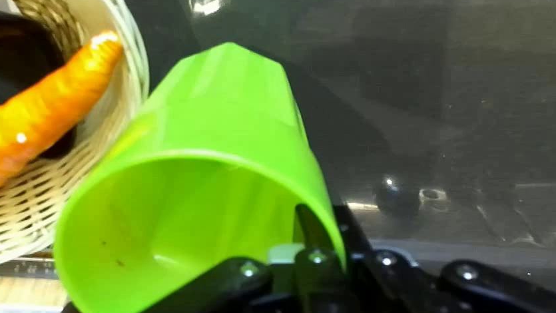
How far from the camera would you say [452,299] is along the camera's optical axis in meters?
0.106

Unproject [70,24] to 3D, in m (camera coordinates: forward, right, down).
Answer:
(0.217, -0.093, -0.059)

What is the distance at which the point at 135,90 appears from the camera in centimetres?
20.9

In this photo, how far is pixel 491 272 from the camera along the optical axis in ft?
0.406

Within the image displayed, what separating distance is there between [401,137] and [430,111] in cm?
2.0

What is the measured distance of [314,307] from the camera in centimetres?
9.9

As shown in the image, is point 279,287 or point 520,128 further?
point 520,128

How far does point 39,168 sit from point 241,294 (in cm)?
18.6

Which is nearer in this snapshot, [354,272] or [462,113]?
[354,272]

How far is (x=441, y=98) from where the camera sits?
0.268 metres

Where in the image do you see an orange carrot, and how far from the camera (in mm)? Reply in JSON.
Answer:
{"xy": [11, 129], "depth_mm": 203}

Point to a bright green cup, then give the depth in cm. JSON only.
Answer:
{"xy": [217, 114], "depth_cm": 14.1}

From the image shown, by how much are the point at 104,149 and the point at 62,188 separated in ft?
0.117

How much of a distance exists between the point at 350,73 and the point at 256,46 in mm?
50

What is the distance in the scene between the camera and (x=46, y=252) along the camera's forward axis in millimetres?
287

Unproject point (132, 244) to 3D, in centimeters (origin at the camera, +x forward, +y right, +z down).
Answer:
(17.4, -5.4, 3.2)

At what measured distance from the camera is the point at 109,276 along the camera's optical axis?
0.510 feet

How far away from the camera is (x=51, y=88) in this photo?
7.82 inches

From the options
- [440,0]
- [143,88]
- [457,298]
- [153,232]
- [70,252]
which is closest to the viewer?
[457,298]
